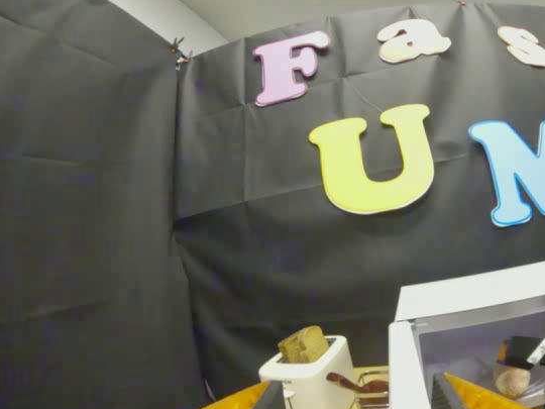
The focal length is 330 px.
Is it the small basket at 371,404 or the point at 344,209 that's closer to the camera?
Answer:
Pretty sure it's the small basket at 371,404.
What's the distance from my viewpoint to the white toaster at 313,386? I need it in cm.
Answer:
46.6cm, roughly.
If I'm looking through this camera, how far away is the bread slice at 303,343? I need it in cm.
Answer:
Roughly 56.9cm from the viewpoint.
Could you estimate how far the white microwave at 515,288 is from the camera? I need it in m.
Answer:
It's roughly 0.396m from the lens.
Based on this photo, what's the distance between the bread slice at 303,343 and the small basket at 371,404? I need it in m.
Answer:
Looks like 0.189m.
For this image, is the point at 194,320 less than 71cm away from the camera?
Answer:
No.
